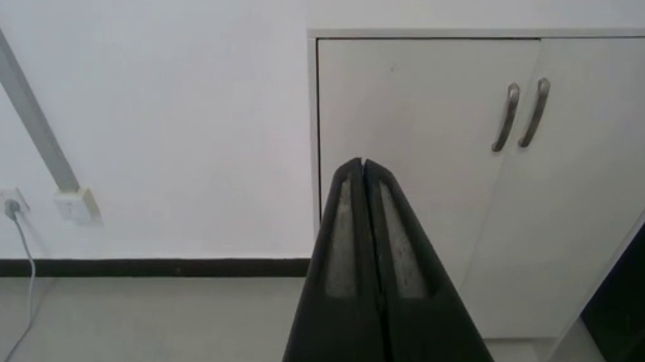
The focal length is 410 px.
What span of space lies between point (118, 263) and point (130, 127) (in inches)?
16.48

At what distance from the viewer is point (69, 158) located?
0.85 metres

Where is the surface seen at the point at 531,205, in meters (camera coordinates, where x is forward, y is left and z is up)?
(0.570, -0.294, -0.035)

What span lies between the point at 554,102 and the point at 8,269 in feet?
4.21

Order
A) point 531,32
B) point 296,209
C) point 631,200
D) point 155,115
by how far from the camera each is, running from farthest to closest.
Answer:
point 296,209, point 155,115, point 631,200, point 531,32

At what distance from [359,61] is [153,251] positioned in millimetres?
812

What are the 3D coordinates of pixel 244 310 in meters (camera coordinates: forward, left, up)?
(1.002, 0.191, -0.318)

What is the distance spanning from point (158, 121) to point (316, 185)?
424mm

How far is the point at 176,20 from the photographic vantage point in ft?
2.23

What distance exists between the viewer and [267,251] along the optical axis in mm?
1023

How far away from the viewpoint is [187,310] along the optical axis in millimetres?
1006

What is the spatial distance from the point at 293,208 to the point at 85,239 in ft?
1.71

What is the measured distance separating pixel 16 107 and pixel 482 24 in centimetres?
79.8

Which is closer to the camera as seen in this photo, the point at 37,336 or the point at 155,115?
the point at 155,115

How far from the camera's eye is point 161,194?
2.988 ft

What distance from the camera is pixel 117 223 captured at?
966 mm

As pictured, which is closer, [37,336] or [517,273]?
[517,273]

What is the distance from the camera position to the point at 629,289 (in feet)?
2.67

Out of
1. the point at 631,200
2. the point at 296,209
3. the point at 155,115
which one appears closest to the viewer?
the point at 631,200

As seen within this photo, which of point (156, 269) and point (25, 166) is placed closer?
point (25, 166)

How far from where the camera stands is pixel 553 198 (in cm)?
56.2

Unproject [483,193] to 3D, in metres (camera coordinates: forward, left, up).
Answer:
(0.549, -0.218, -0.017)

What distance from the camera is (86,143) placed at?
0.83m
